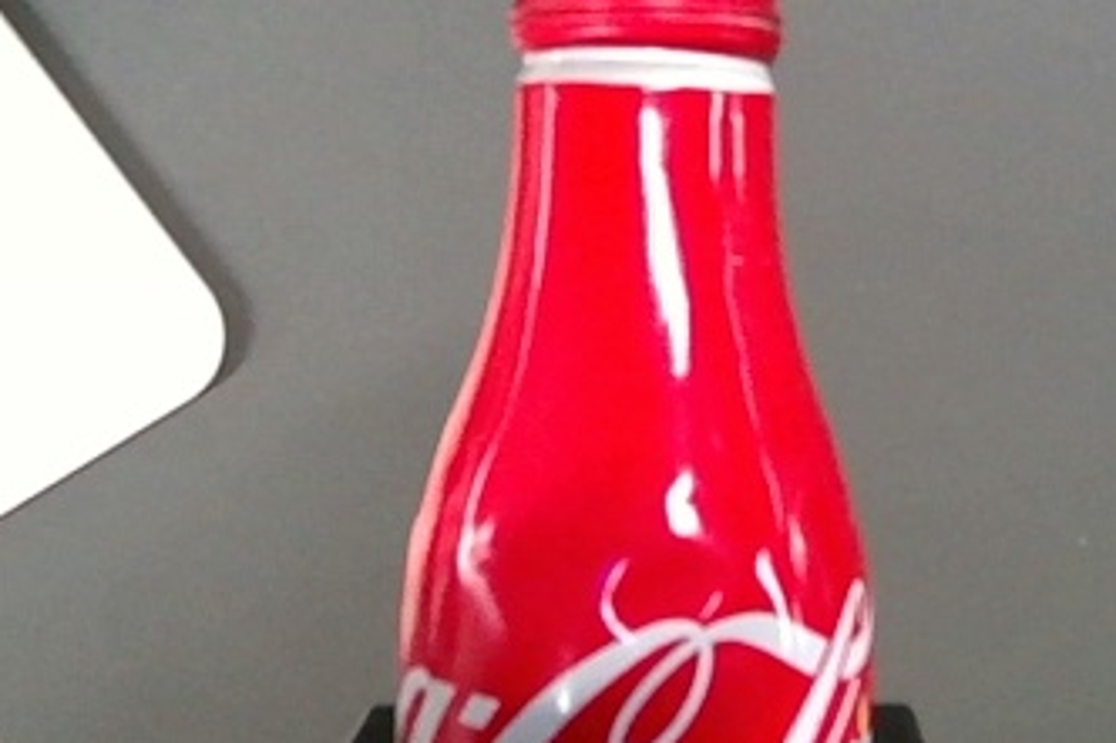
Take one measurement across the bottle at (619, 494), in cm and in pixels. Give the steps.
Physical size ≈ 3.8 cm
Edge pixels: (428, 494), (848, 494)
Apparent size = 848 − 428 = 420 px
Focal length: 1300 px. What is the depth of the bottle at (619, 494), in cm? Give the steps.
Distance from the camera = focal length × physical size / apparent size = 1300 × 3.8 / 420 = 11.8 cm
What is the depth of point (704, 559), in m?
0.109
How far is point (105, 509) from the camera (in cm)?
56.2
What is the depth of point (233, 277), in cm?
54.0
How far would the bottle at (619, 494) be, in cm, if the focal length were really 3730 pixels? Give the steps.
Distance from the camera = focal length × physical size / apparent size = 3730 × 3.8 / 420 = 33.7 cm
